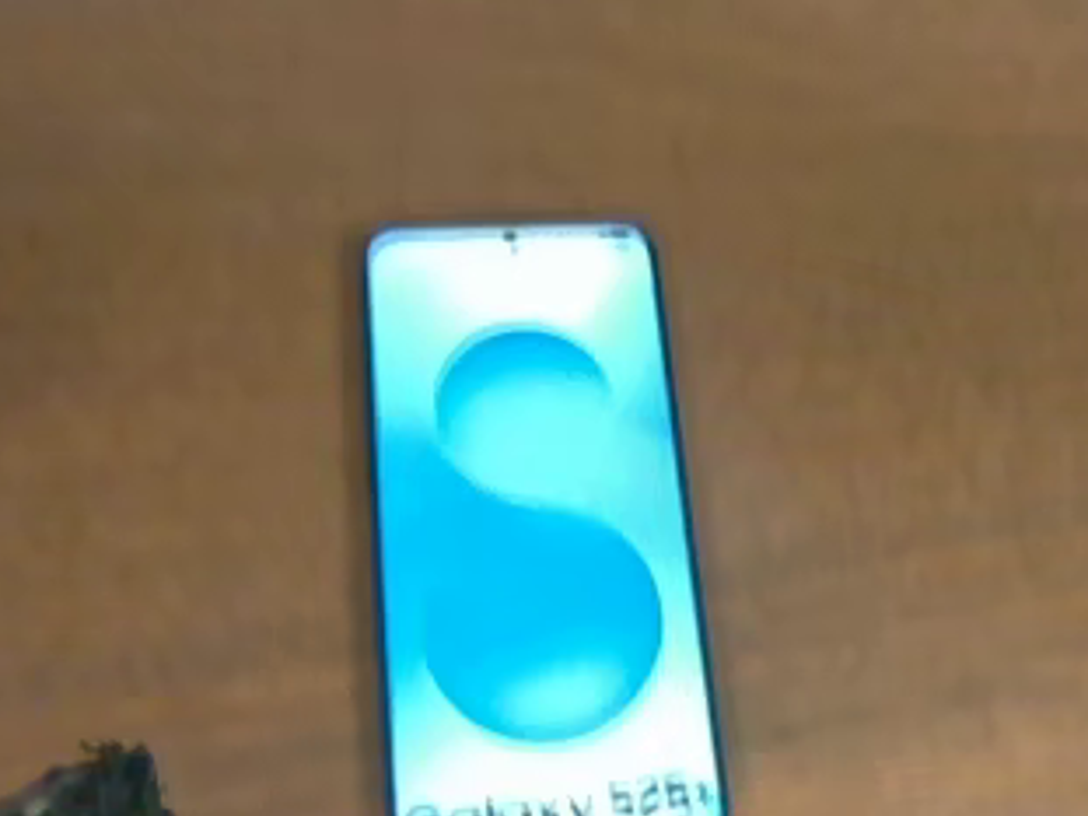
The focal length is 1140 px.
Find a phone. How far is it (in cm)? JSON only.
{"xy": [547, 681], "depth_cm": 26.2}
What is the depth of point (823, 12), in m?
0.35
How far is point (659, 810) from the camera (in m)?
0.26
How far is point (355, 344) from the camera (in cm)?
28.8
